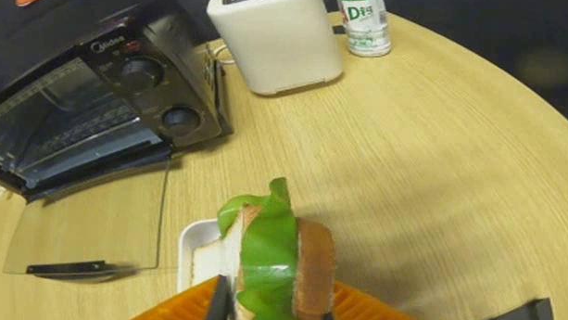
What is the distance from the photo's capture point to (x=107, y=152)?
1.136 ft

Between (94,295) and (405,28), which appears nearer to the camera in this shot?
(94,295)

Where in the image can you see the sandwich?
[275,281]

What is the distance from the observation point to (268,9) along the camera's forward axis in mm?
284

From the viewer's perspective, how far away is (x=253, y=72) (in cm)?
35.3

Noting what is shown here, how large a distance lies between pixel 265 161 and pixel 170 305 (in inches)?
8.63

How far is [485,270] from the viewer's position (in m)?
0.179

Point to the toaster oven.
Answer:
(90,105)

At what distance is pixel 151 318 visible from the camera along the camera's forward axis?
8.9cm

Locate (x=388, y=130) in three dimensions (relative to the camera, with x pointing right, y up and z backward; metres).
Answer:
(0.109, 0.036, -0.303)

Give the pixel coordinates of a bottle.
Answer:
[361,9]

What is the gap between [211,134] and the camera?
0.319 m

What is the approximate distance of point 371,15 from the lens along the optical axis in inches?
14.32

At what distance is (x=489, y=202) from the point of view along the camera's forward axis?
217 millimetres

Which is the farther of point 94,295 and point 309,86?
point 309,86

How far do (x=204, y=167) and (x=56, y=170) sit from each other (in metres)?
0.262

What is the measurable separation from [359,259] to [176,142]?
228 millimetres

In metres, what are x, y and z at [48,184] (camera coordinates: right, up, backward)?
(-0.351, -0.035, -0.354)

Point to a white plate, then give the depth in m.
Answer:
(200, 231), 0.234 m

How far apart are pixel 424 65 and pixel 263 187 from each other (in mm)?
295

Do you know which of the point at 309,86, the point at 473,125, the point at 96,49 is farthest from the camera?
the point at 309,86
